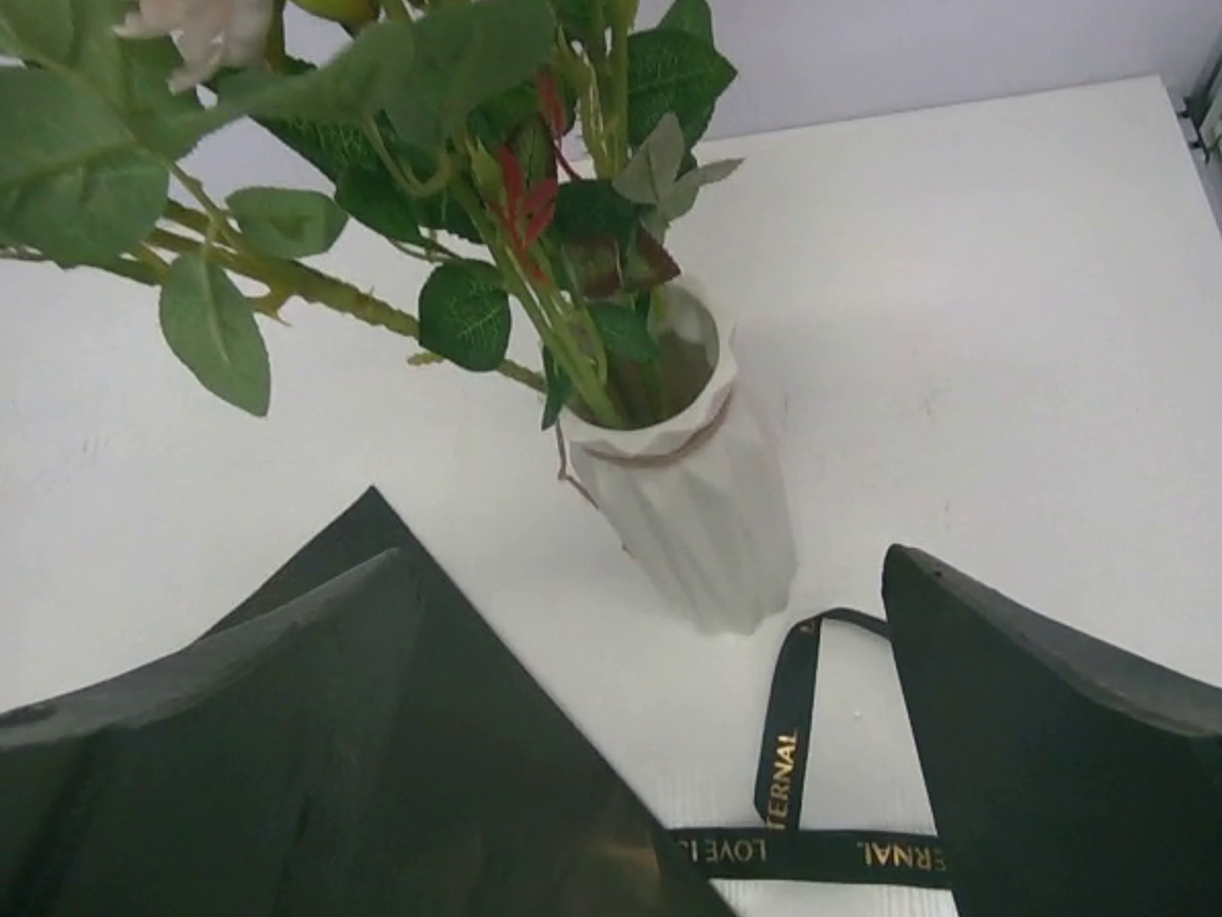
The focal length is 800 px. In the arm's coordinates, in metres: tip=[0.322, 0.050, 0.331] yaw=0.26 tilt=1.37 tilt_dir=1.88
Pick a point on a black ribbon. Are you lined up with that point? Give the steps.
Black ribbon: pixel (776, 852)
Going straight down, the gripper lands at: (781, 769)
Offset right in the picture ≈ -0.005 m
Offset up in the picture ≈ -0.039 m
Picture right, in the arm's axes = (cos(yaw), sin(yaw)) = (cos(0.26), sin(0.26)) = (0.966, 0.257)
Picture up, in the arm's axes = (-sin(yaw), cos(yaw)) = (-0.257, 0.966)
Move = offset right × picture right + offset up × picture up = -0.005 × (0.966, 0.257) + (-0.039) × (-0.257, 0.966) = (0.005, -0.039) m
New position = tip + move = (0.322, 0.050) + (0.005, -0.039) = (0.327, 0.011) m
Length of the move = √(0.005² + (-0.039)²) = 0.039 m
Lined up (within 0.02 m)? 0.039 ≥ 0.02, so no
